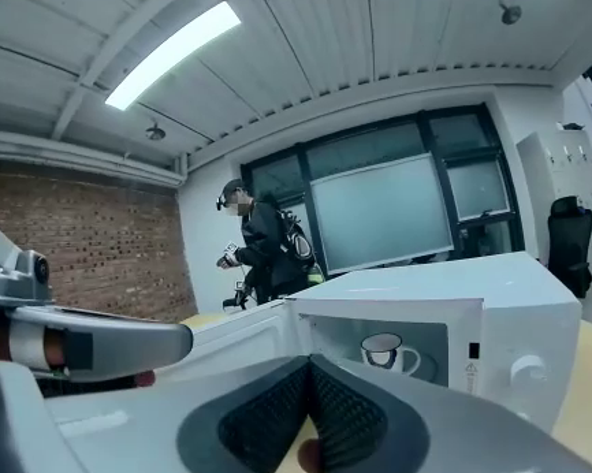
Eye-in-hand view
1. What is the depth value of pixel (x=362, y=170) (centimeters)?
241.2 centimeters.
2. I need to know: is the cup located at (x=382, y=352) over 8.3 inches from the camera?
Yes.
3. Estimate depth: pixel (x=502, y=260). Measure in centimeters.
26.3 centimeters.
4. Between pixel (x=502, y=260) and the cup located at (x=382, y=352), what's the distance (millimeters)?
274 millimeters.
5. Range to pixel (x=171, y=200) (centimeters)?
295.9 centimeters.
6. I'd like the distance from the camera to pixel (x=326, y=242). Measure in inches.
100.7 inches.
